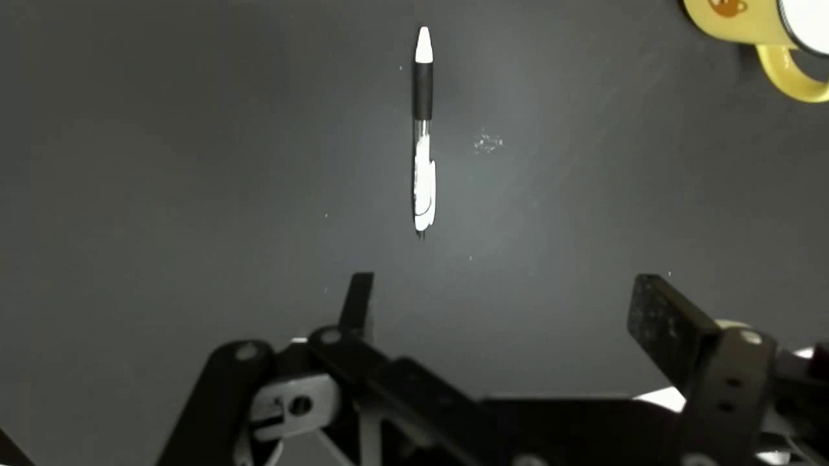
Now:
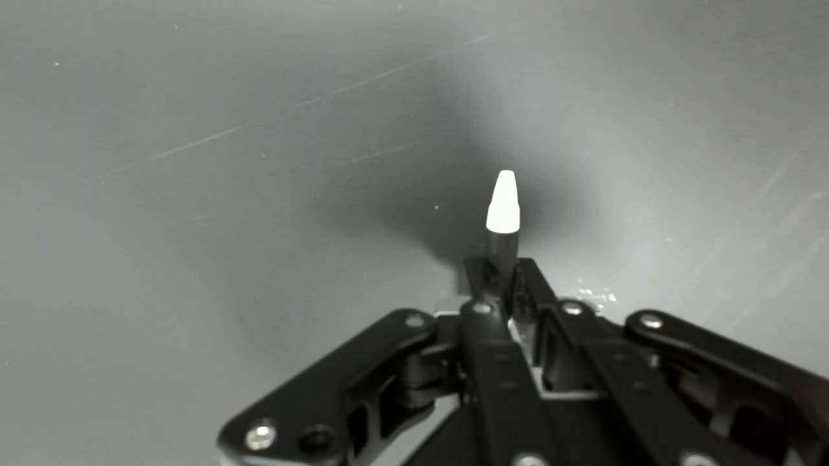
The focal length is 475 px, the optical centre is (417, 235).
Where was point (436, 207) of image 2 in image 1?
[400, 69]
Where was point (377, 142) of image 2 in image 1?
[368, 19]
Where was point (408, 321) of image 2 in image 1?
on the gripper
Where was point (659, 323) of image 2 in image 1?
on the gripper
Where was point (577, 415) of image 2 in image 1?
on the gripper
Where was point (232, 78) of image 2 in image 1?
out of view
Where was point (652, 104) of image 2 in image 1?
[534, 20]
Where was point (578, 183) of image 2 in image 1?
[488, 65]
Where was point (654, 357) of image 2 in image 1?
on the gripper
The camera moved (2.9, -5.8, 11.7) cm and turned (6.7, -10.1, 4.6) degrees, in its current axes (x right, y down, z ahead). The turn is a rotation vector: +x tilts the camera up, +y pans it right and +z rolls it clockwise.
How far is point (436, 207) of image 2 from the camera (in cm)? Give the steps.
In image 1: (400, 69)
Lens distortion: small
Without the rotation = (400, 69) rotated by (-6.7, 10.1, -4.6) degrees = (473, 127)
Shift in y = 127 - 207 = -80 px
Pixels from centre = 127 - 235 = -108 px
Depth = (focal length * move down - pixels from centre * move ahead) / shift = (475 * (-5.8) - (-108) * 11.7) / (-80) = (-2755 - (-1263.6)) / (-80) = -1491.4 / (-80) = 18.6 cm
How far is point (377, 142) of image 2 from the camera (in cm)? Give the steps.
In image 1: (368, 19)
Lens distortion: small
Without the rotation = (368, 19) rotated by (-6.7, 10.1, -4.6) degrees = (438, 85)
Shift in x = 438 - 377 = 61 px
Pixels from centre = 438 - 417 = 21 px
Depth = (focal length * move right - pixels from centre * move ahead) / shift = (475 * 2.9 - 21 * 11.7) / 61 = (1377.5 - 245.7) / 61 = 1131.8 / 61 = 18.6 cm
